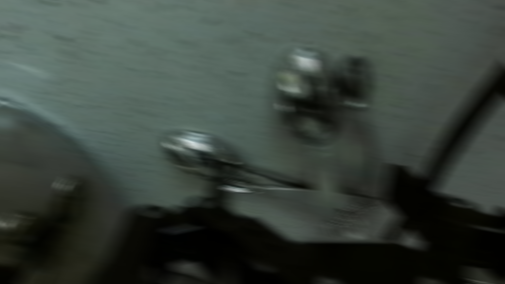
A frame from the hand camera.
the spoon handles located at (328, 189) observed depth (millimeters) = 183
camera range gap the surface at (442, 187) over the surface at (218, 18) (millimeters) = 67
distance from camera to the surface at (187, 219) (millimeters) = 112
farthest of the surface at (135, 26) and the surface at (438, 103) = surface at (438, 103)
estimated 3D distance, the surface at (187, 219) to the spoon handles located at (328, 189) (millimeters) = 101
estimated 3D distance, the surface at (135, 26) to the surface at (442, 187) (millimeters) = 198
